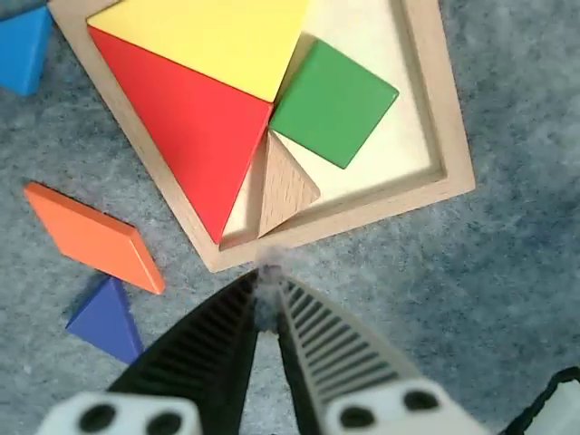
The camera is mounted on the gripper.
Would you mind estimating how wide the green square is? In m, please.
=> About 0.035m
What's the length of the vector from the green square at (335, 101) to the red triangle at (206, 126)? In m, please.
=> About 0.050m
